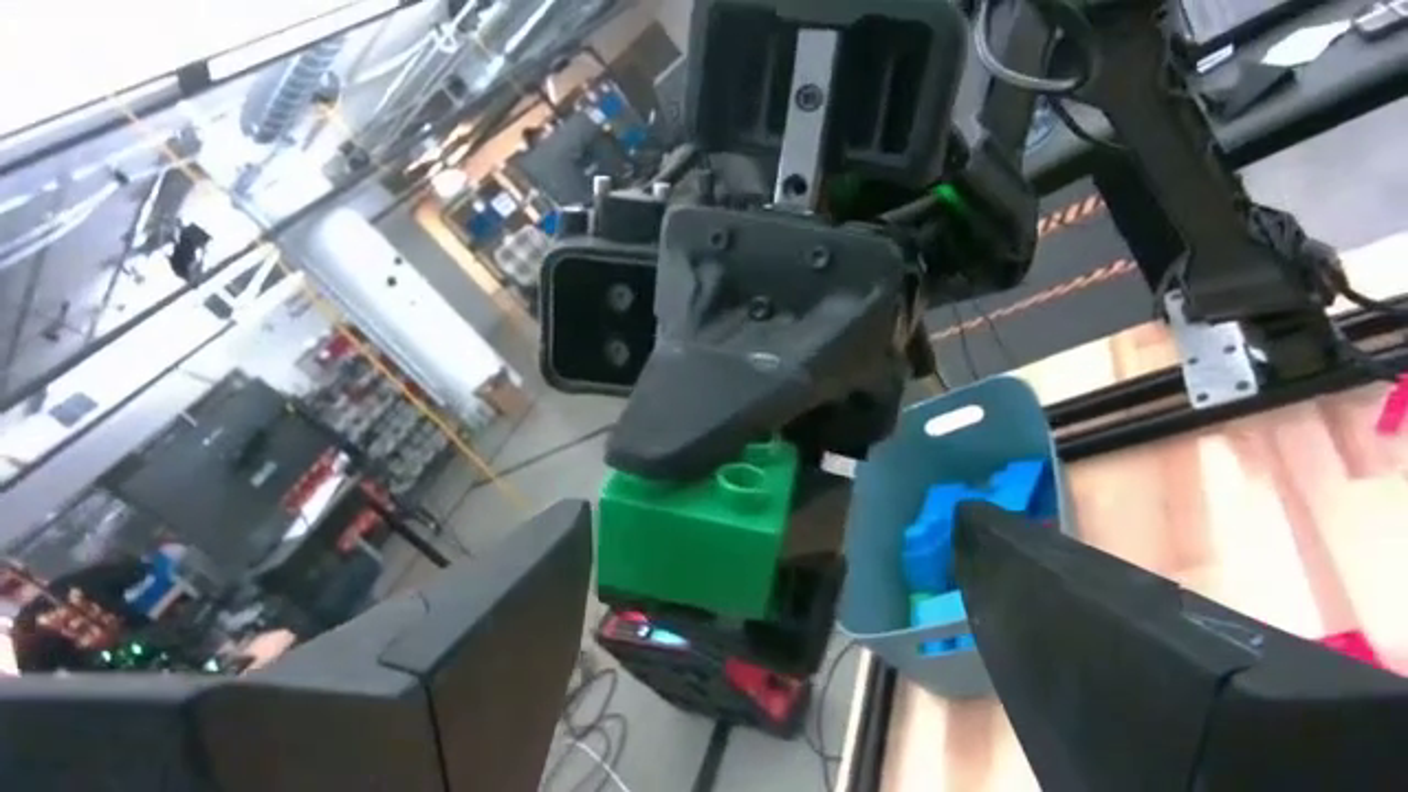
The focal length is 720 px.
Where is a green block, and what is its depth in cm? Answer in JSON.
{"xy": [691, 537], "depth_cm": 11.9}
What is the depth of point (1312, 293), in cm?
52.7
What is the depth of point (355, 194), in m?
4.96
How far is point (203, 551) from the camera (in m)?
2.57
